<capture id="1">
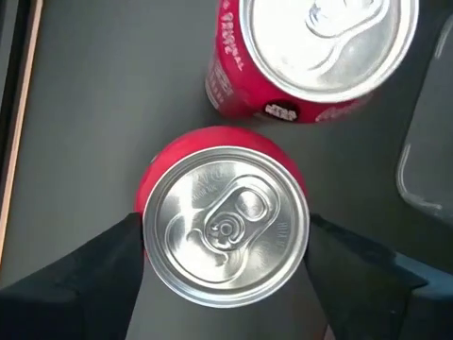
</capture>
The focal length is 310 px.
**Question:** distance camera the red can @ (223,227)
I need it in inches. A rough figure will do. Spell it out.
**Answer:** Four inches

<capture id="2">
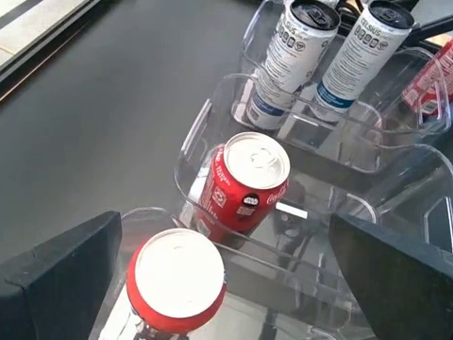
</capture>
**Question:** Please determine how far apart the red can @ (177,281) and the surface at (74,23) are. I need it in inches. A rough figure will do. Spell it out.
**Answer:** Nineteen inches

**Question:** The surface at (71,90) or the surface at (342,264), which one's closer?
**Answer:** The surface at (342,264)

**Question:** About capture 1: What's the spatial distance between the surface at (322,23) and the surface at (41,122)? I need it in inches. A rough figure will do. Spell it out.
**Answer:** Seven inches

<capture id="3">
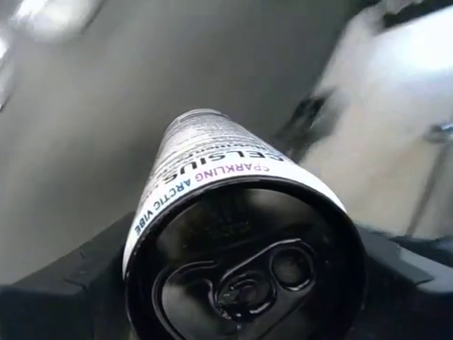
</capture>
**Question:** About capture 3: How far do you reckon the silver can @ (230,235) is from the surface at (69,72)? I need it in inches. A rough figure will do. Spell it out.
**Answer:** Nine inches

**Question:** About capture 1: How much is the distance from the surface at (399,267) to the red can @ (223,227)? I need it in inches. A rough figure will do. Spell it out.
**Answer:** Two inches

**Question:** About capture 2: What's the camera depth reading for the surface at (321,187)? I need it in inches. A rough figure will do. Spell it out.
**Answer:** Sixteen inches

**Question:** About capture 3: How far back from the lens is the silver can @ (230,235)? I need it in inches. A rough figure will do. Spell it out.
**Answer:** Three inches

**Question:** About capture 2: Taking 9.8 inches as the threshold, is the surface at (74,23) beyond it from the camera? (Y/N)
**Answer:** Y

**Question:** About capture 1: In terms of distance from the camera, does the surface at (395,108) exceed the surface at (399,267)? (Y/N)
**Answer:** Y

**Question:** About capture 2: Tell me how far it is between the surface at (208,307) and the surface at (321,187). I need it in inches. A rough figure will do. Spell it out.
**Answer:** Eleven inches

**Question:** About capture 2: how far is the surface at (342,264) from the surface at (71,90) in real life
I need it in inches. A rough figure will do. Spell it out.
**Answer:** Sixteen inches

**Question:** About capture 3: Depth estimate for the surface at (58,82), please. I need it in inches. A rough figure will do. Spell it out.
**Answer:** Nine inches

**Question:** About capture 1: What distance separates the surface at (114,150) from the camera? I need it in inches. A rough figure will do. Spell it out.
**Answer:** Eight inches

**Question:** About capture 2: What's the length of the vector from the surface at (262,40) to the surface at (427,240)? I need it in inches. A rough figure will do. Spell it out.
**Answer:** Thirteen inches

